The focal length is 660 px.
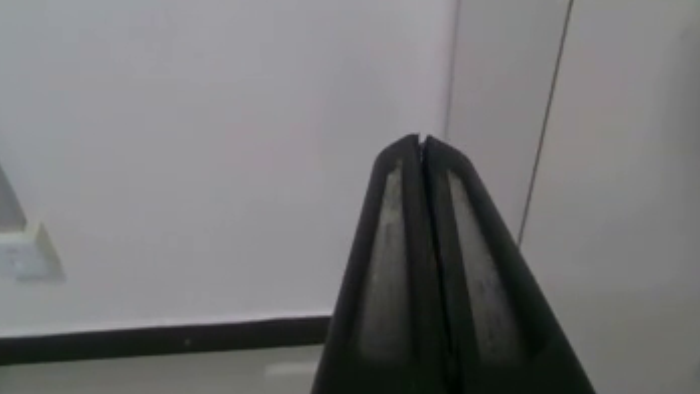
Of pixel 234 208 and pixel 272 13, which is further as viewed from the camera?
pixel 234 208

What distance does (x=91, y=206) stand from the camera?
95.1cm

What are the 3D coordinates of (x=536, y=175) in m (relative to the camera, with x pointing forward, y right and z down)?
(0.530, 0.151, -0.017)

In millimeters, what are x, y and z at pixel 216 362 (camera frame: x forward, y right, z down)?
(1178, -235, 293)

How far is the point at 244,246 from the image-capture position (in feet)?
3.381

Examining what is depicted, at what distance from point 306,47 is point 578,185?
0.387 meters

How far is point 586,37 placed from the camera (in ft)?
1.461

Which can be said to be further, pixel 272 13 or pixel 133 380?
pixel 133 380

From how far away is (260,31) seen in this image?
779 millimetres

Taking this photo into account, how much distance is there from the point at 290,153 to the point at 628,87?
1.685 ft

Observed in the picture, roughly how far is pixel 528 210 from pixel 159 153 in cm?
53.1

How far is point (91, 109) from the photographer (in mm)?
841

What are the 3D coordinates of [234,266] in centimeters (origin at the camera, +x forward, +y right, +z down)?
(105.9, -18.2, 11.0)

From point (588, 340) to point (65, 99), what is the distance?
687 mm

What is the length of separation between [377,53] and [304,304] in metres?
0.497

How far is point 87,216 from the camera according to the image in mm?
966

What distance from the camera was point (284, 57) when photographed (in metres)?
0.805

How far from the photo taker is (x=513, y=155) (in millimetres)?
579

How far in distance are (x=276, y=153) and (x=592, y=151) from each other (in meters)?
0.484

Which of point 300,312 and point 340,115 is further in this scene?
point 300,312

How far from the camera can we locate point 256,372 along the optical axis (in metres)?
1.163
